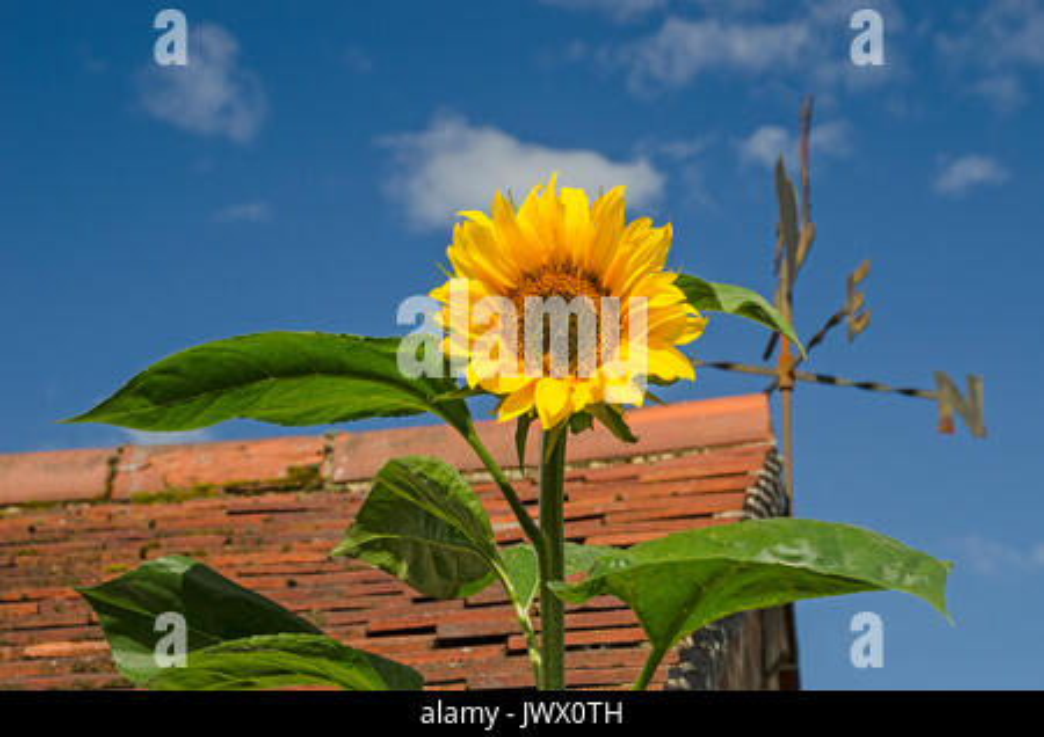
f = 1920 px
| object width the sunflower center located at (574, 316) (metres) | 0.071 |
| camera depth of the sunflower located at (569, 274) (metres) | 1.214 |
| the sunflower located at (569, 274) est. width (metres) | 0.161 |
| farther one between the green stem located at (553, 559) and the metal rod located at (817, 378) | metal rod |
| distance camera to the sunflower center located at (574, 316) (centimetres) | 119.7 |
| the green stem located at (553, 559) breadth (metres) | 0.015 |
